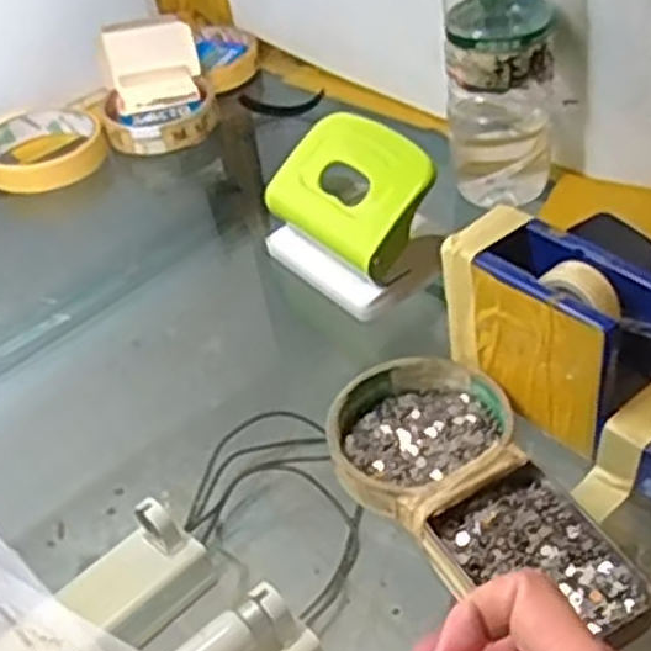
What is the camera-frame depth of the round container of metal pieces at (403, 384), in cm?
42.5
